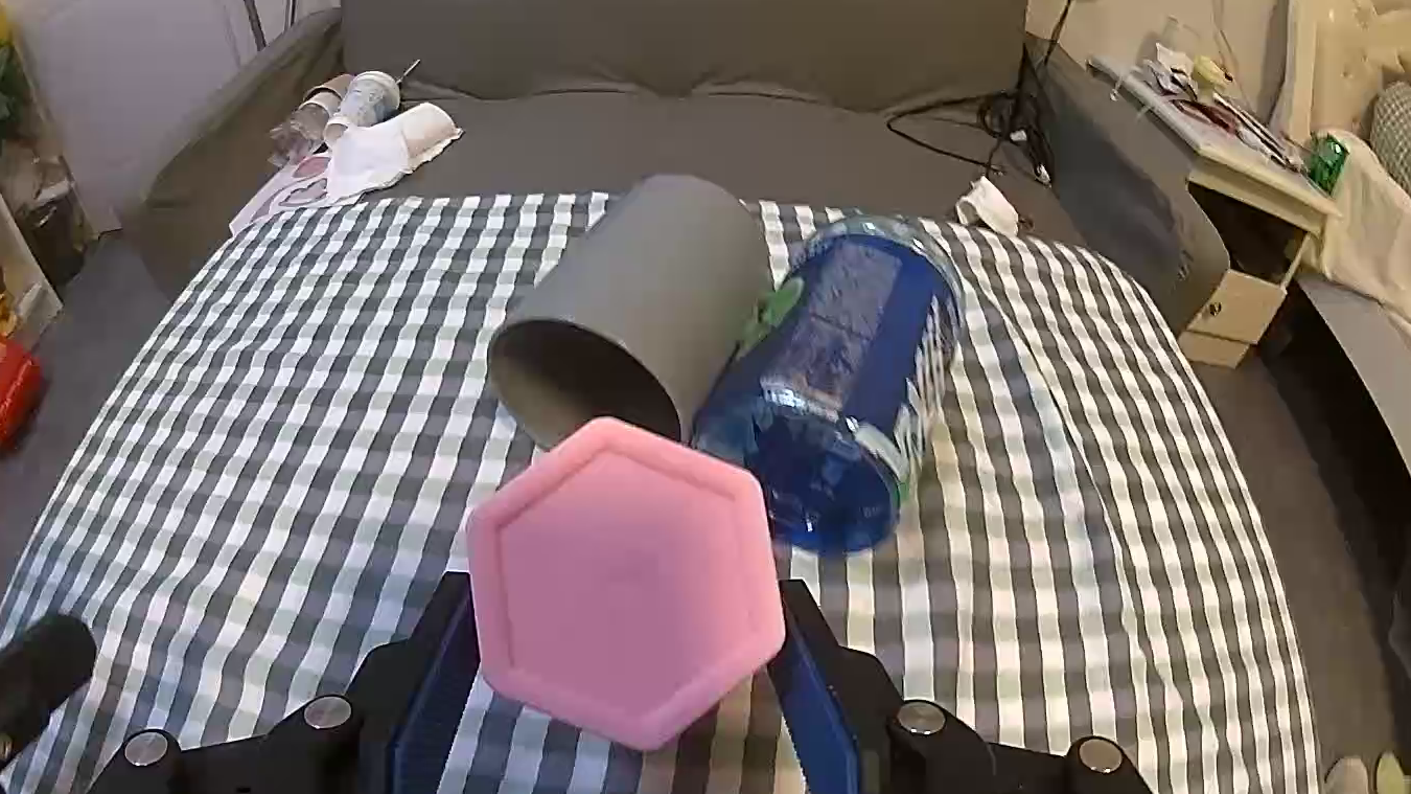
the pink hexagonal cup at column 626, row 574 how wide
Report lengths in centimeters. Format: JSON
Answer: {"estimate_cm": 5.3}
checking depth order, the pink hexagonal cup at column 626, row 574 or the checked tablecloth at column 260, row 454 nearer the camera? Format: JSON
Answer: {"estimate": "pink hexagonal cup"}
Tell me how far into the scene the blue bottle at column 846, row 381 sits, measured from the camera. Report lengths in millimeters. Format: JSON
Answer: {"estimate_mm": 164}
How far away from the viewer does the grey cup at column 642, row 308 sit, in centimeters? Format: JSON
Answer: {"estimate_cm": 18.4}
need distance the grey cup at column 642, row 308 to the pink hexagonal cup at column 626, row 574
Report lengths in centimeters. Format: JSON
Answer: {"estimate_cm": 10.3}
